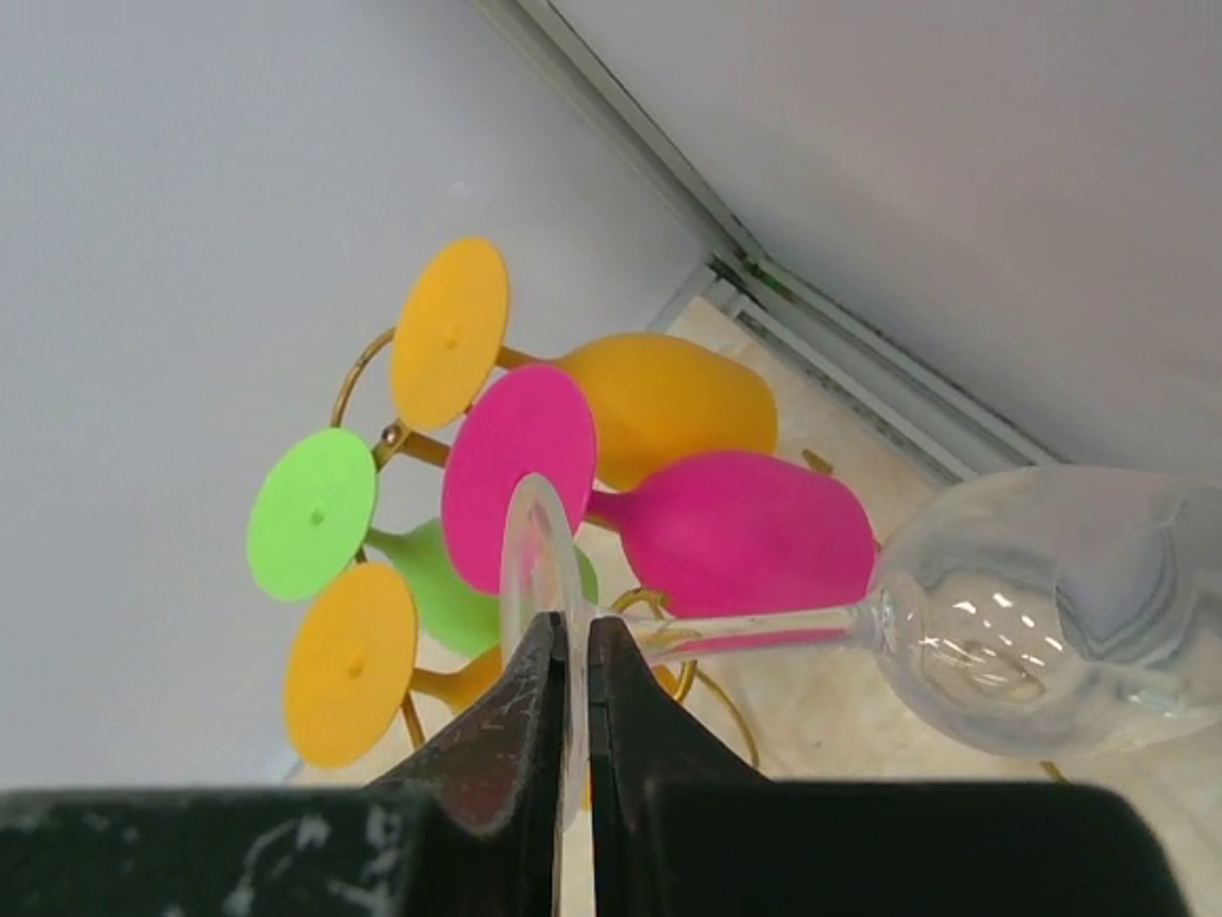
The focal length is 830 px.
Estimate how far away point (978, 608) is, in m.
0.170
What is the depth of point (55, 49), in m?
0.431
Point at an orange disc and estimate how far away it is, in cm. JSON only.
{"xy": [350, 658], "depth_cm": 29.9}
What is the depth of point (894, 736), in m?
0.501
